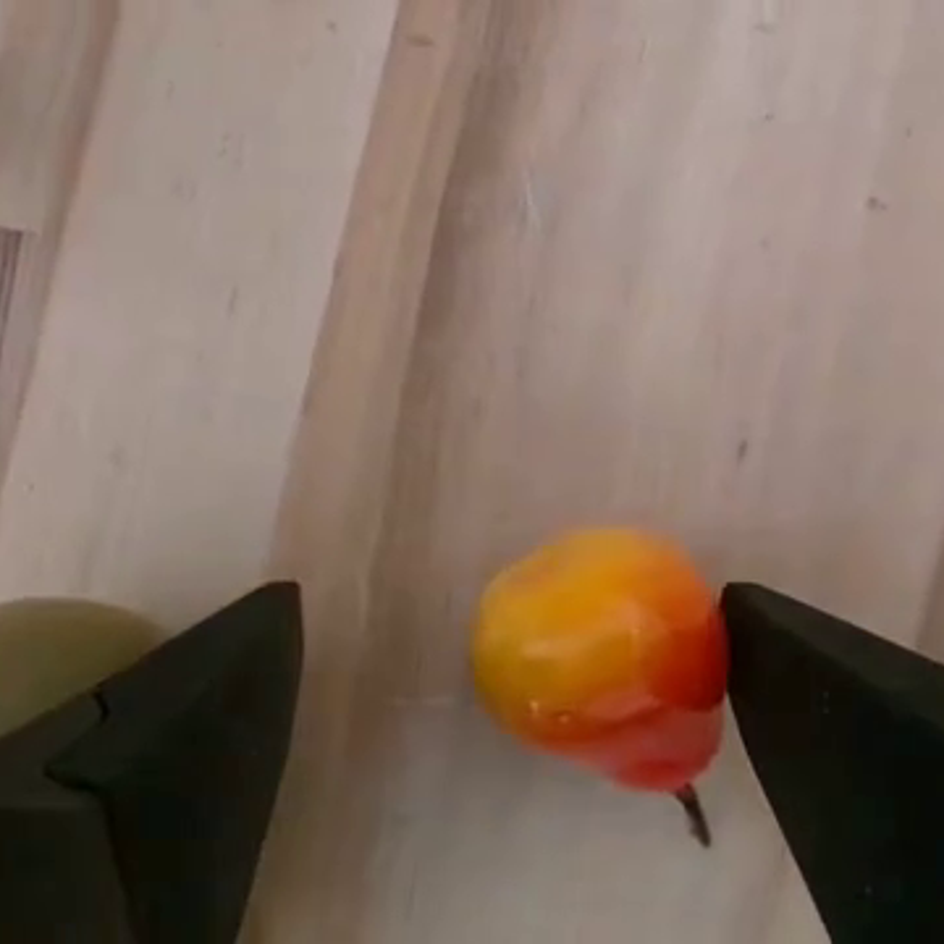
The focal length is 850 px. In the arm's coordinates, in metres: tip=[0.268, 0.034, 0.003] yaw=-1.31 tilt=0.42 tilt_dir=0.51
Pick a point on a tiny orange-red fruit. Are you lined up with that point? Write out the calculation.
Tiny orange-red fruit: at (599, 630)
Where the gripper would land: (518, 627)
Gap right in the image ≈ 0.010 m
Gap up in the image ≈ 0.002 m
Image right, in the arm's axes = (cos(yaw), sin(yaw)) = (cos(-1.31), sin(-1.31)) = (0.258, -0.966)
Image up, in the arm's axes = (-sin(yaw), cos(yaw)) = (0.966, 0.258)
Move = gap right × image right + gap up × image up = 0.010 × (0.258, -0.966) + 0.002 × (0.966, 0.258) = (0.005, -0.009) m
New position = tip + move = (0.268, 0.034) + (0.005, -0.009) = (0.273, 0.025) m
Length of the move = √(0.005² + (-0.009)²) = 0.010 m
Lined up (within 0.02 m)? 0.010 < 0.02, so yes
